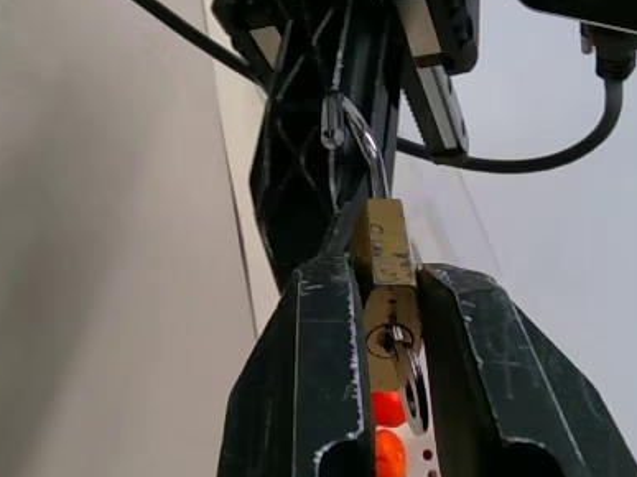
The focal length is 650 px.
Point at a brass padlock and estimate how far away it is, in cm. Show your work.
Pixel: (382, 259)
Edge pixels: (374, 199), (402, 387)
Apparent span = √((402 - 374)² + (387 - 199)²) = 190 px
Physical span ≈ 3.1 cm
Distance = focal length · physical span / apparent span = 650 · 3.1 / 190 = 10.6 cm
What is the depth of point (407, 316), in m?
0.10
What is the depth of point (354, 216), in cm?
12.2
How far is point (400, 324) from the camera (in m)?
0.10
